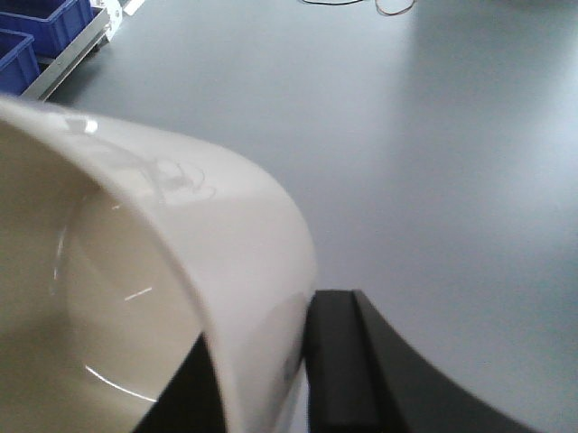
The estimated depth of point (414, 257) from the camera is 1.29 meters.
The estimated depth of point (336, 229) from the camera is 1.38 meters.
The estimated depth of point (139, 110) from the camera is 1.86 meters.
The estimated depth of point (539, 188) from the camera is 1.42 meters.
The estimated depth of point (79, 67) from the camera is 2.11 meters.
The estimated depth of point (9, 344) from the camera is 0.14 meters.
